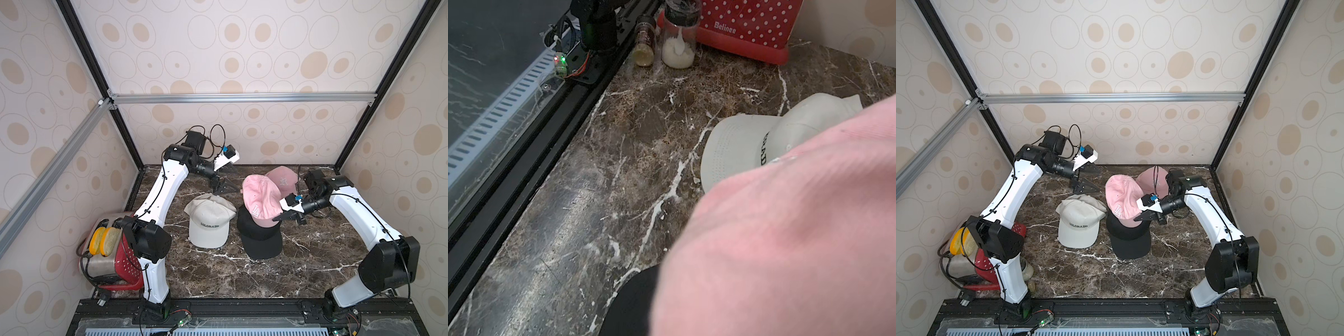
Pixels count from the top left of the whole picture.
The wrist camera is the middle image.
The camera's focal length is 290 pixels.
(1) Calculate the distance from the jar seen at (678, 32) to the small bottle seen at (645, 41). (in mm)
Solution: 70 millimeters
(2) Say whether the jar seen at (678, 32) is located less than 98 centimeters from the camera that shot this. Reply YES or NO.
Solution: YES
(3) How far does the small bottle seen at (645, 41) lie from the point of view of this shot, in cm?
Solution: 51.2 centimeters
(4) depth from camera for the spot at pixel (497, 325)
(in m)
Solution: 0.309 meters
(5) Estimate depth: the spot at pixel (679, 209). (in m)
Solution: 0.388 meters
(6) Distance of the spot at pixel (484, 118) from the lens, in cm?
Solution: 42.9 centimeters
